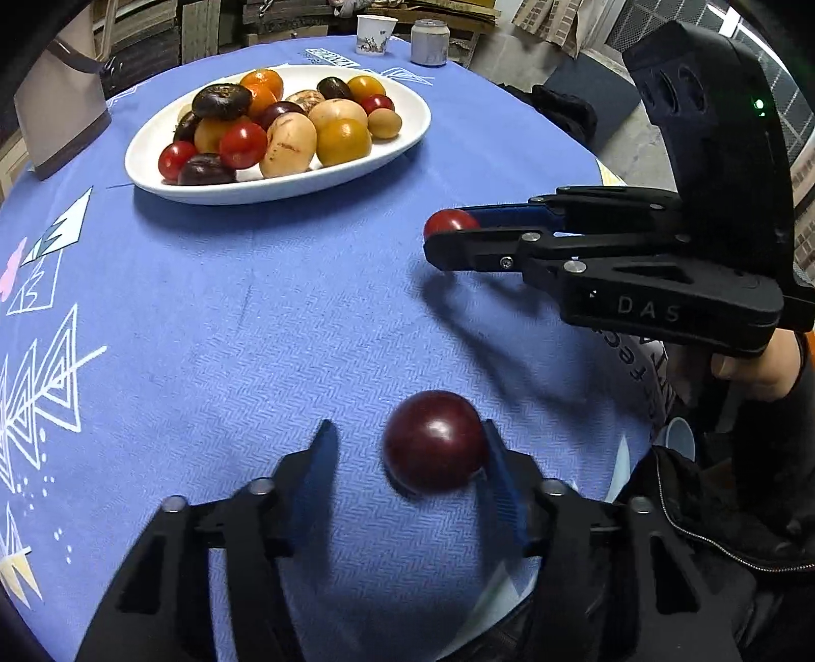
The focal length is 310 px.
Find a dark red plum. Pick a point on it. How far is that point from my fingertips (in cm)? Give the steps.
Where the fingertips would meet: at (408, 428), depth ≈ 13.1 cm
Dark red plum: at (433, 440), depth ≈ 10.1 cm
Forward = object depth - fingertip depth = 10.1 - 13.1 = -3.0 cm
Right of the fingertips ≈ 0.8 cm
Down from the fingertips ≈ -0.3 cm
Total distance = √(forward² + right² + down²) = √((-3.0)² + 0.8² + (-0.3)²) = 3.1 cm
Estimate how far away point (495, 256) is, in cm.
11.1
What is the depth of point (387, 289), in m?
0.161
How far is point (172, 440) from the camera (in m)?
0.106
